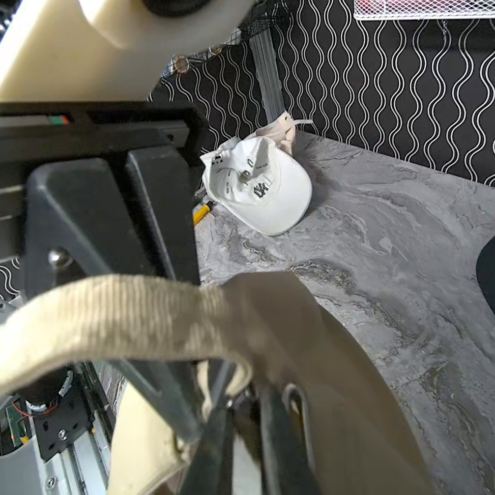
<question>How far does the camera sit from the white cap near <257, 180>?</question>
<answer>About 775 millimetres.</answer>
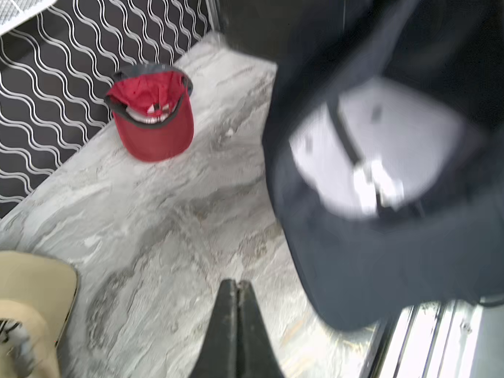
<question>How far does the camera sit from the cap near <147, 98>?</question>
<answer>About 608 millimetres.</answer>
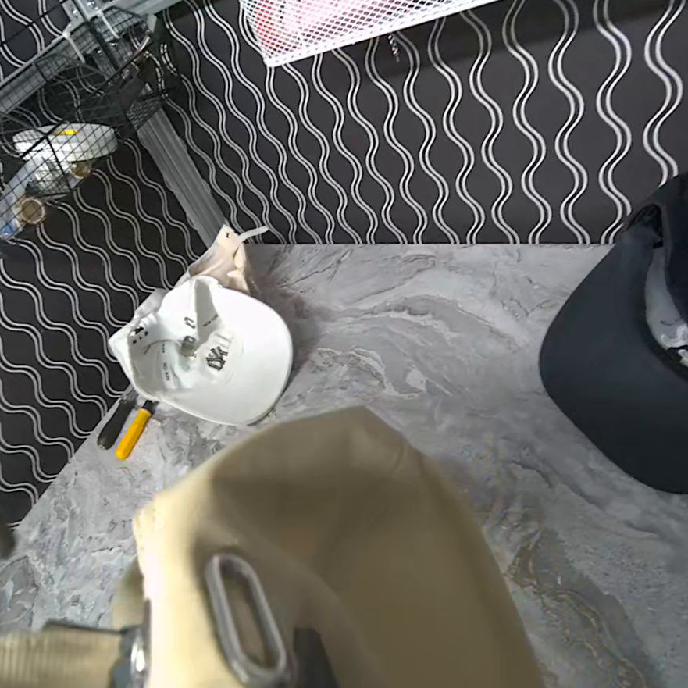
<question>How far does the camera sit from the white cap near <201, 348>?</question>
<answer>About 758 millimetres.</answer>
